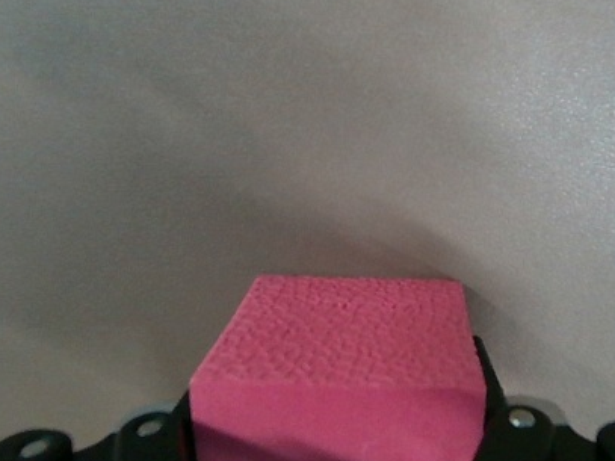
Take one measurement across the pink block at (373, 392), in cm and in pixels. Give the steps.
True size ≈ 5.7 cm
Edges: (191, 392), (484, 392)
Size in the image = 484 - 191 = 293 px
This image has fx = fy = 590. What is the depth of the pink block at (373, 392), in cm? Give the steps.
Depth = focal length * true size / size in the image = 590 * 5.7 / 293 = 11.5 cm
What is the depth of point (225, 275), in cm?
17.1
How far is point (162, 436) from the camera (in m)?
0.11
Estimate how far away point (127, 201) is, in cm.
17.0
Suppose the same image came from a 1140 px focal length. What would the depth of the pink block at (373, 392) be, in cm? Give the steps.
Depth = focal length * true size / size in the image = 1140 * 5.7 / 293 = 22.2 cm
